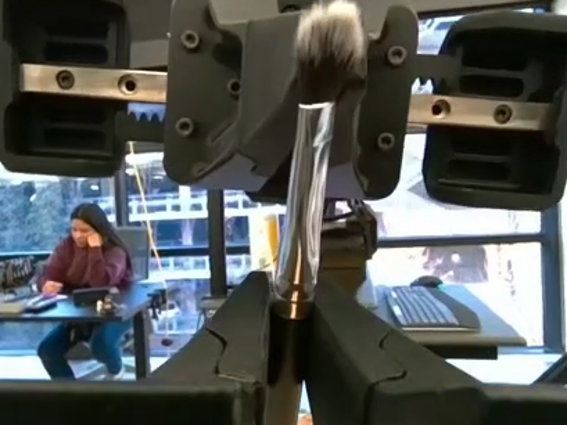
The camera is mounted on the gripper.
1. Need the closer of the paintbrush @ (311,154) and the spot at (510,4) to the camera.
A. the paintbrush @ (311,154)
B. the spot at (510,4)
A.
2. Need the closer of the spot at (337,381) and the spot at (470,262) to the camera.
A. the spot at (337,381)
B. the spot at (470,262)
A.
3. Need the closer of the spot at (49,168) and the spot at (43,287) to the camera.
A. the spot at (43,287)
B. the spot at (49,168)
B.
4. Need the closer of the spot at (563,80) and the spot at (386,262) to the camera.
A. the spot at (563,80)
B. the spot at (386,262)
A.
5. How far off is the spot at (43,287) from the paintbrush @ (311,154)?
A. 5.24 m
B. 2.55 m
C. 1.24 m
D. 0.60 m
B.
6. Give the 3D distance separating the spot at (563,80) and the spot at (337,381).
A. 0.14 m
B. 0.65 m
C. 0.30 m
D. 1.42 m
A.
